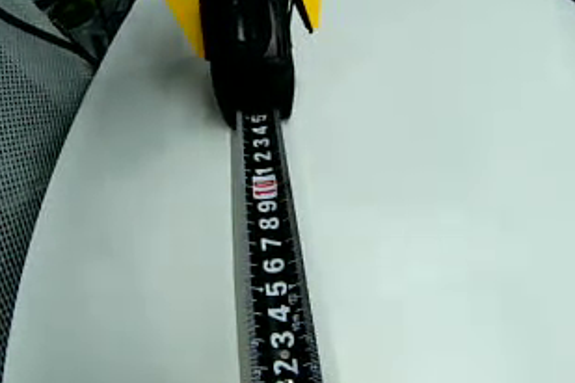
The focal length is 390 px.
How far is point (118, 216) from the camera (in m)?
0.186
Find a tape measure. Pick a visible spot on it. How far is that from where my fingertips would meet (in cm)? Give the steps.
Where the fingertips would meet: at (303, 382), depth ≈ 12.5 cm
Tape measure: at (281, 343), depth ≈ 13.2 cm
Forward = object depth − fingertip depth = 13.2 − 12.5 = 0.7 cm
Right of the fingertips ≈ -0.7 cm
Down from the fingertips ≈ -1.3 cm
Straight-line distance = √(forward² + right² + down²) = √(0.7² + (-0.7)² + (-1.3)²) = 1.6 cm
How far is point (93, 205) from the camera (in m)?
0.192
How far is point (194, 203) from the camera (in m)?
0.189
